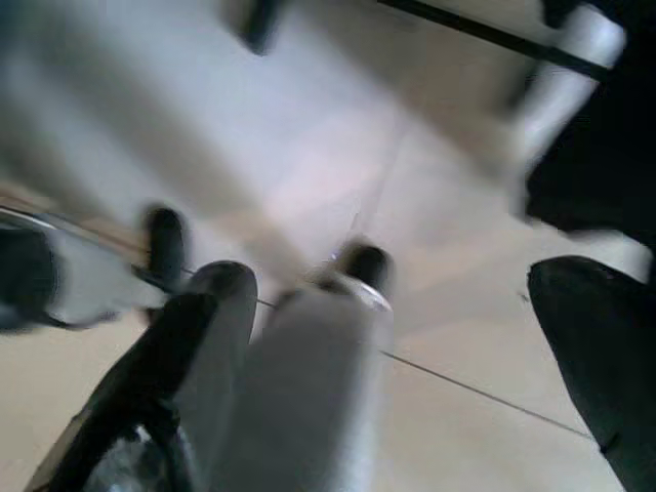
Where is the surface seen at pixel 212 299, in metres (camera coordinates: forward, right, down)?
(0.075, -0.021, 0.011)

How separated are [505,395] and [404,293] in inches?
8.18

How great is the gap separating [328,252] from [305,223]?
54 millimetres

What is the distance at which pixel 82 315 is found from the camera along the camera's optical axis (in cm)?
39.1

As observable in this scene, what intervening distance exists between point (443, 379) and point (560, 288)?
0.554 meters

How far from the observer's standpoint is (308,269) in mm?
617

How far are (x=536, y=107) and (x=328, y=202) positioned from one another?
30.2 cm

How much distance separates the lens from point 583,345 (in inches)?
3.13

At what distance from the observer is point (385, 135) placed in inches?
22.97

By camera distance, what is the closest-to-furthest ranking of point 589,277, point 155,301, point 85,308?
point 589,277 < point 85,308 < point 155,301

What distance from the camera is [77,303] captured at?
380mm

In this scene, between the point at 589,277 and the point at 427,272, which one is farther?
the point at 427,272

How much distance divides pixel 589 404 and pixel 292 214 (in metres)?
0.549

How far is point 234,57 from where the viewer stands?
0.609 m

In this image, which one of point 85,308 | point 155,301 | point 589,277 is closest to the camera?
point 589,277

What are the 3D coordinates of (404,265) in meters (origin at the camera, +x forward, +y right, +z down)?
(0.599, 0.110, 0.036)

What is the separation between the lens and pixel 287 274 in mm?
620

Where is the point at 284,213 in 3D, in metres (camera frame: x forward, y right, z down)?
(0.614, -0.065, -0.040)

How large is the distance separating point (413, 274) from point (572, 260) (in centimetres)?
51.7

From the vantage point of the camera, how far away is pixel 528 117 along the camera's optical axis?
21.31 inches

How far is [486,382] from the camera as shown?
23.59 inches

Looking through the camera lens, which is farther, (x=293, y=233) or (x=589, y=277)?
(x=293, y=233)
